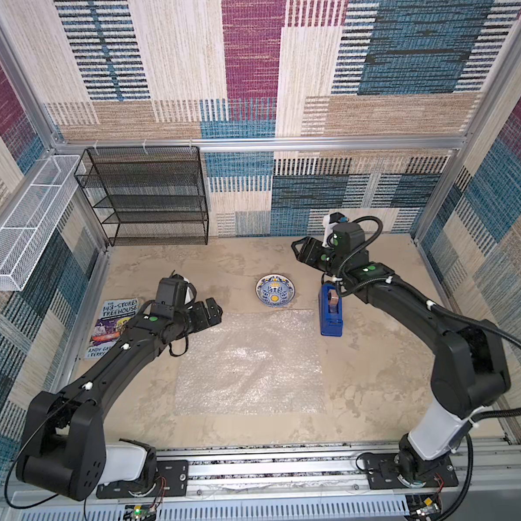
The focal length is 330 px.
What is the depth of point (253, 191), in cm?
111.9
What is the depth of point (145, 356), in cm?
57.3
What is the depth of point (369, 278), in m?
0.64
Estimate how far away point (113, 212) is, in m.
1.13
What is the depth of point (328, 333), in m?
0.96
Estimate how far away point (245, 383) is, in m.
0.89
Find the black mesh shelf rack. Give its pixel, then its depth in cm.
(144, 196), 113.4 cm
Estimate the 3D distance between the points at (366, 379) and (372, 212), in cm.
60.1
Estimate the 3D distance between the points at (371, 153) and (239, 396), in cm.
81.5
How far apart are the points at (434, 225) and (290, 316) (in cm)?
63.8
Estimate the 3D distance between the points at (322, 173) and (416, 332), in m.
0.67
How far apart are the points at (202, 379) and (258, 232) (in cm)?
59.8
